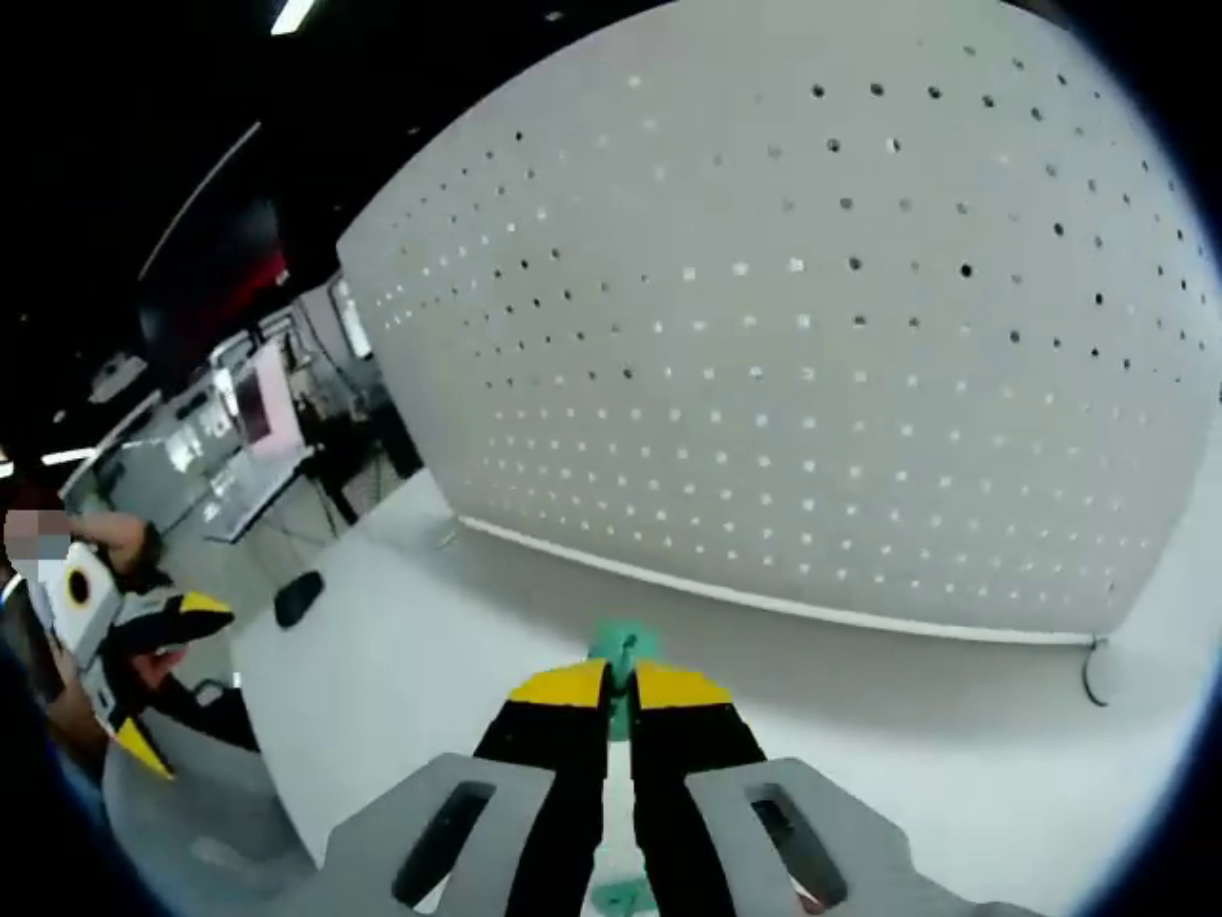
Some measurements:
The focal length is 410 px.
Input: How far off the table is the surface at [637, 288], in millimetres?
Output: 229 mm.
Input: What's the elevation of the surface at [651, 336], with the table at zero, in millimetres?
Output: 202 mm.
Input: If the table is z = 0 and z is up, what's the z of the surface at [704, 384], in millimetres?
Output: 174 mm.
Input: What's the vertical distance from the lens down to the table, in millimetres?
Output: 250 mm.
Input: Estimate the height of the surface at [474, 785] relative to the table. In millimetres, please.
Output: 188 mm.
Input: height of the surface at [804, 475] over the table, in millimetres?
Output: 122 mm.
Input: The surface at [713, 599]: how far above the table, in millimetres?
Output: 0 mm.
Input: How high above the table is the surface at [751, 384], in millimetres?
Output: 174 mm.
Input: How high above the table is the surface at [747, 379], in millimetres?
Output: 177 mm.
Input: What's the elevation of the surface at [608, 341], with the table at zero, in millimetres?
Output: 202 mm.
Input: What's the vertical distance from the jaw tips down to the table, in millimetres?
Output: 137 mm.
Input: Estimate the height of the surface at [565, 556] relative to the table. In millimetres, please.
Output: 0 mm.
